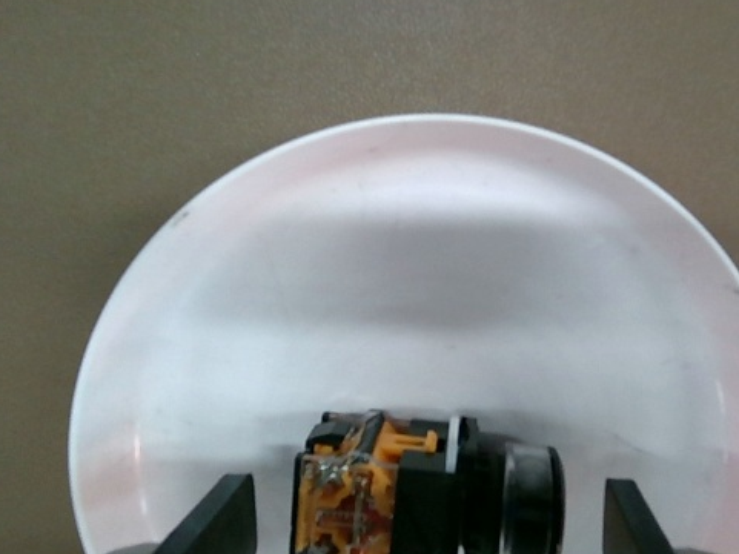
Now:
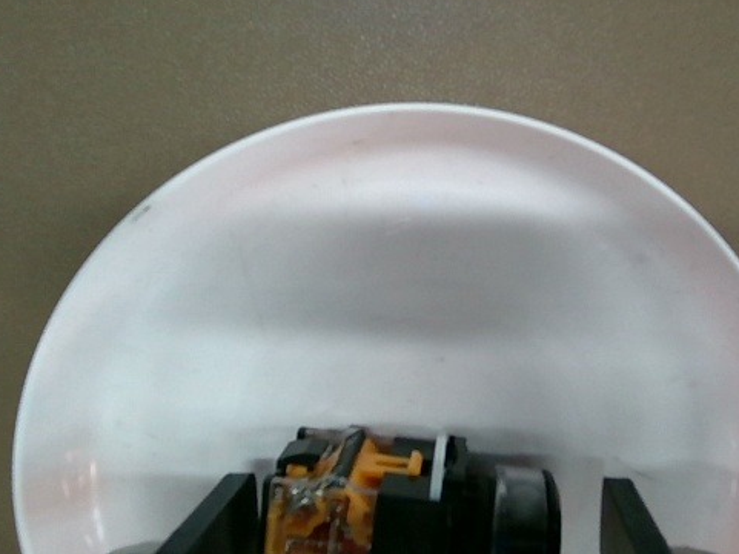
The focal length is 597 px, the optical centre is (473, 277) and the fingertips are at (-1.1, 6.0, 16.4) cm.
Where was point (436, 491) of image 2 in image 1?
[451, 465]
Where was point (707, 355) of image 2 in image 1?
[697, 339]
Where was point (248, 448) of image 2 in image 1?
[276, 433]
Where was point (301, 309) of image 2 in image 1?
[323, 303]
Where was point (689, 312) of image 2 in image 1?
[679, 299]
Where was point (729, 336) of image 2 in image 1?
[716, 321]
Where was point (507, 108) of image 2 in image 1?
[509, 115]
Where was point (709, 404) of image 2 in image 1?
[699, 385]
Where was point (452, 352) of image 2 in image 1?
[462, 340]
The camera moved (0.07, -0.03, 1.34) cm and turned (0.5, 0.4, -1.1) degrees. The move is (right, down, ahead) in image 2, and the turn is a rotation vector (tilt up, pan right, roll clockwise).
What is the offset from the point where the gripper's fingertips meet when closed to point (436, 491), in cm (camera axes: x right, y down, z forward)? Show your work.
Same point in image 1: (451, 465)
Lens distortion: small
With the camera's turn undone = (451, 465) rotated by (-0.5, -0.4, 1.1) degrees = (443, 470)
Shift in y = 470 - 491 = -21 px
Pixels from centre = 470 - 277 = 193 px
Depth = (focal length · move down - pixels from centre · move ahead) / shift = (597 · (-0.03) - 193 · 1.34) / (-21) = (-17.91 - 258.62) / (-21) = -276.53 / (-21) = 13.2 cm
Right of the camera = (x - centre x) · depth / focal length = (436 - 473) · 13.2 / 597 = -0.8 cm
Down from the camera = (y - centre y) · depth / focal length = (491 - 277) · 13.2 / 597 = 4.7 cm
From the fingertips = (right, down, depth) - fingertips = (-0.8, 4.7, 13.2) - (-1.1, 6.0, 16.4) = (0.3, -1.3, -3.2) cm
Between the fingers? maybe
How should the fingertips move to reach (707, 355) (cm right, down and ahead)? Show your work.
Same point in image 1: (697, 339)
Lens distortion: small
With the camera's turn undone = (697, 339) rotated by (-0.5, -0.4, 1.1) degrees = (691, 348)
Shift in x = 691 - 707 = -16 px
Pixels from centre = 691 - 473 = 218 px
Depth = (focal length · move right - pixels from centre · move ahead) / shift = (597 · 0.07 - 218 · 1.34) / (-16) = (41.79 - 292.12) / (-16) = -250.33 / (-16) = 15.6 cm
Right of the camera = (x - centre x) · depth / focal length = (707 - 473) · 15.6 / 597 = 6.1 cm
Down from the camera = (y - centre y) · depth / focal length = (355 - 277) · 15.6 / 597 = 2.0 cm
From the fingertips = (right, down, depth) - fingertips = (6.1, 2.0, 15.6) - (-1.1, 6.0, 16.4) = (7.2, -4.0, -0.8) cm
Between the fingers? no
